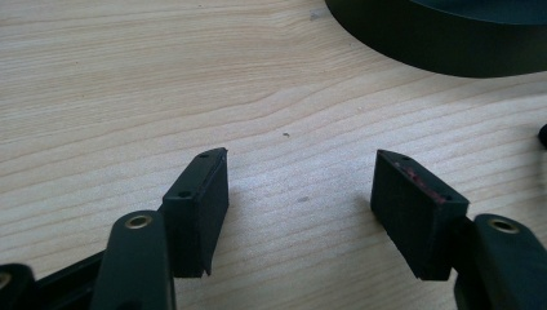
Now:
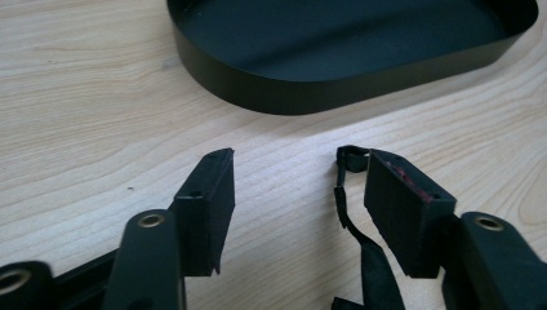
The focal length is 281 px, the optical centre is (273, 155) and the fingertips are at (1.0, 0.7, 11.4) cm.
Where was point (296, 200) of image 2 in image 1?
[489, 174]
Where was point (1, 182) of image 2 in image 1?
[159, 112]
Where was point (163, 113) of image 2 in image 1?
[315, 61]
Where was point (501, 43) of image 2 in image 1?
out of view
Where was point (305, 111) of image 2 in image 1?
[485, 74]
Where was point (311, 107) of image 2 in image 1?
[494, 70]
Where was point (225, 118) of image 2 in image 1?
[386, 73]
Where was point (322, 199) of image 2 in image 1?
[525, 178]
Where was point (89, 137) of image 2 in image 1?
[240, 78]
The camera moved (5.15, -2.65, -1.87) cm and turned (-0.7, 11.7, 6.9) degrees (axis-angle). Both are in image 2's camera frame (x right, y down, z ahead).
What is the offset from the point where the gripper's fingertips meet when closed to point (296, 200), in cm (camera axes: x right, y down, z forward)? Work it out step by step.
Match in image 1: (489, 174)
Lens distortion: small
With the camera's turn undone = (489, 174) rotated by (0.7, -11.7, -6.9) degrees = (410, 149)
Disparity in x = 410 - 296 = 114 px
Pixels from centre = 410 - 273 = 137 px
Depth = (focal length * move right - pixels from centre * move ahead) / disparity = (281 * 5.15 - 137 * (-1.87)) / 114 = (1447.15 - (-256.19)) / 114 = 1703.34 / 114 = 14.9 cm
Right of the camera = (x - centre x) * depth / focal length = (296 - 273) * 14.9 / 281 = 1.2 cm
Down from the camera = (y - centre y) * depth / focal length = (200 - 155) * 14.9 / 281 = 2.4 cm
From the fingertips = (right, down, depth) - fingertips = (1.2, 2.4, 14.9) - (1.0, 0.7, 11.4) = (0.2, 1.7, 3.5) cm
Would the fingertips close on that exact spot? no
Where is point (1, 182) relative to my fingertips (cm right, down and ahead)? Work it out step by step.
Match in image 1: (159, 112)
Lens distortion: small
With the camera's turn undone = (159, 112) rotated by (0.7, -11.7, -6.9) degrees = (79, 123)
Disparity in x = 79 - 1 = 78 px
Pixels from centre = 79 - 273 = -194 px
Depth = (focal length * move right - pixels from centre * move ahead) / disparity = (281 * 5.15 - (-194) * (-1.87)) / 78 = (1447.15 - 362.78) / 78 = 1084.37 / 78 = 13.9 cm
Right of the camera ~ -13.6 cm
Down from the camera ~ 1.4 cm
From the fingertips = (right, down, depth) - fingertips = (-13.6, 1.4, 13.9) - (1.0, 0.7, 11.4) = (-14.6, 0.7, 2.5) cm
Would the fingertips close on that exact spot? no
